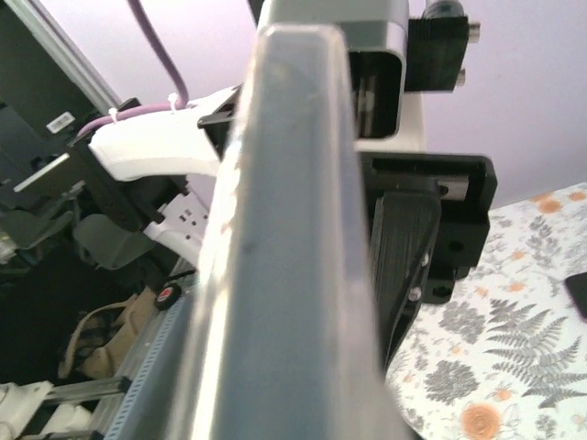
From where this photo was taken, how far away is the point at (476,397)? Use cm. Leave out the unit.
45.3
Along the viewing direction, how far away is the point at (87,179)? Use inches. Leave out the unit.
16.4
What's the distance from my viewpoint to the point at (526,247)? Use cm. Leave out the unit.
57.2
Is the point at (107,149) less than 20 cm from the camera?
No
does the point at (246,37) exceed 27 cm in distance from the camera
Yes
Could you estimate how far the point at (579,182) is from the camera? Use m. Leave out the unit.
0.663
